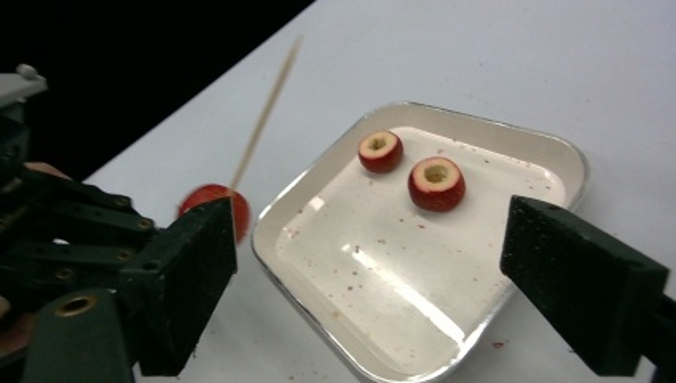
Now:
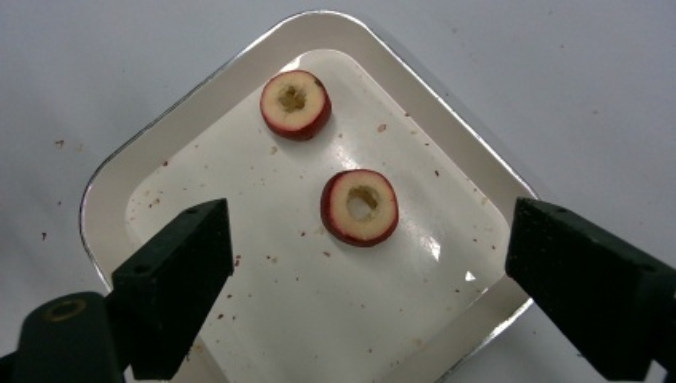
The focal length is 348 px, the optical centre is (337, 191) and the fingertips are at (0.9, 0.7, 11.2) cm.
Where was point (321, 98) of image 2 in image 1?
[394, 138]
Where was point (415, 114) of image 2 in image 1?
[459, 137]
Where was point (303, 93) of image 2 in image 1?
[383, 140]
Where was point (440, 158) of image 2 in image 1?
[486, 154]
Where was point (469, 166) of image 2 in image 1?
[509, 150]
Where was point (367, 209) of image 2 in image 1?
[440, 177]
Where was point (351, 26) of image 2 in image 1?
[407, 107]
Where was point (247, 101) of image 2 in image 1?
[349, 165]
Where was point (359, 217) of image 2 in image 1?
[435, 180]
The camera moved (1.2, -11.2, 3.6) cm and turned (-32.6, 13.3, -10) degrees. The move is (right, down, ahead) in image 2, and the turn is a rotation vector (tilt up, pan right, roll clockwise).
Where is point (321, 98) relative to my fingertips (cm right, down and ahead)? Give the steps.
In image 1: (394, 138)
Lens distortion: small
Corrected for the turn = (394, 138) rotated by (32.6, -13.3, 10) degrees = (347, -103)
Disparity in y = -103 - 98 = -201 px
Pixels from centre = -103 - 191 = -294 px
Depth = (focal length * move down - pixels from centre * move ahead) / disparity = (348 * (-11.2) - (-294) * 3.6) / (-201) = (-3897.6 - (-1058.4)) / (-201) = -2839.2 / (-201) = 14.1 cm
Right of the camera = (x - centre x) * depth / focal length = (321 - 337) * 14.1 / 348 = -0.6 cm
Down from the camera = (y - centre y) * depth / focal length = (98 - 191) * 14.1 / 348 = -3.8 cm
Offset = (right, down, depth) - fingertips = (-0.6, -3.8, 14.1) - (0.9, 0.7, 11.2) = (-1.5, -4.5, 2.9) cm
Between the fingers? no
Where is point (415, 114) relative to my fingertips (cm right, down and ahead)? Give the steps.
In image 1: (459, 137)
Lens distortion: small
Corrected for the turn = (459, 137) rotated by (32.6, -13.3, 10) degrees = (422, -79)
Disparity in y = -79 - 114 = -193 px
Pixels from centre = -79 - 191 = -270 px
Depth = (focal length * move down - pixels from centre * move ahead) / disparity = (348 * (-11.2) - (-270) * 3.6) / (-193) = (-3897.6 - (-972)) / (-193) = -2925.6 / (-193) = 15.2 cm
Right of the camera = (x - centre x) * depth / focal length = (415 - 337) * 15.2 / 348 = 3.4 cm
Down from the camera = (y - centre y) * depth / focal length = (114 - 191) * 15.2 / 348 = -3.4 cm
Offset = (right, down, depth) - fingertips = (3.4, -3.4, 15.2) - (0.9, 0.7, 11.2) = (2.5, -4.1, 4.0) cm
Between the fingers? no
